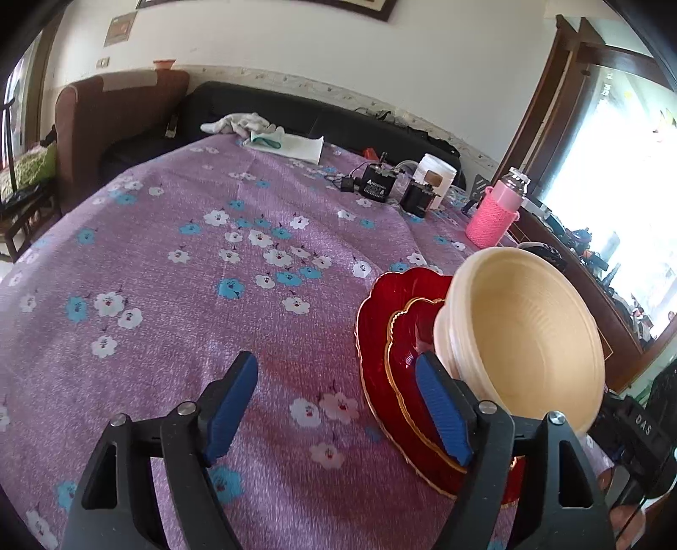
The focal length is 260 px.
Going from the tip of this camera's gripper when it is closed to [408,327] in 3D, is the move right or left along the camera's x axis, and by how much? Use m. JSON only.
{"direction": "right", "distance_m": 0.055}

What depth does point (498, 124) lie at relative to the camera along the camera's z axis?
1.384 metres

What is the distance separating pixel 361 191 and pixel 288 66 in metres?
1.476

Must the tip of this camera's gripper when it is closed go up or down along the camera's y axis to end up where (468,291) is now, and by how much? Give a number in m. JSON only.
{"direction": "up", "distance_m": 0.031}

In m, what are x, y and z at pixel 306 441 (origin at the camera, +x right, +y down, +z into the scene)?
(-0.018, 0.088, 0.128)

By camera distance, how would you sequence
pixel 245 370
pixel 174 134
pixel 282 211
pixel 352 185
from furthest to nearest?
pixel 174 134, pixel 352 185, pixel 282 211, pixel 245 370

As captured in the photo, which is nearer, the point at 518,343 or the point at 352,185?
the point at 518,343

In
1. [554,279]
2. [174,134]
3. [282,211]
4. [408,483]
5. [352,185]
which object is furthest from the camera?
[174,134]

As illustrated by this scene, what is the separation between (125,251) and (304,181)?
302 millimetres

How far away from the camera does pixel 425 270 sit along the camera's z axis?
0.222m

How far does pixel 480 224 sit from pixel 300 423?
1.661 ft

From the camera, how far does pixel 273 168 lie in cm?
41.8

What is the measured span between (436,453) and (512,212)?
0.497 meters

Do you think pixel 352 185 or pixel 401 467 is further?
pixel 352 185

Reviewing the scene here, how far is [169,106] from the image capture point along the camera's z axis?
1042mm

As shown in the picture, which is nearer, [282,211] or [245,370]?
[245,370]

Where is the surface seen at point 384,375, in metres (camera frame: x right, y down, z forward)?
(0.027, 0.052, 0.143)

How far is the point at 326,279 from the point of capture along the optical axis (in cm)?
24.3

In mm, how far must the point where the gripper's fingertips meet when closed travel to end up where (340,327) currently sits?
74

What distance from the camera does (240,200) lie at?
290 mm

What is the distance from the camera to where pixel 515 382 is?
15.4cm

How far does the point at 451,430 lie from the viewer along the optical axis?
0.232 feet

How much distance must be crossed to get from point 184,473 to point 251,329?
5.31 inches

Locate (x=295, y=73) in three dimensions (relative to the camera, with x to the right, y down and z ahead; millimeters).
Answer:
(-265, -1352, 1236)

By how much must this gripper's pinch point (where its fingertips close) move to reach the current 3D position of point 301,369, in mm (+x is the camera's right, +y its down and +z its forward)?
(-24, 21, 34)

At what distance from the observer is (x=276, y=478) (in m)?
0.104

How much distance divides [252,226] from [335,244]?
0.091 m
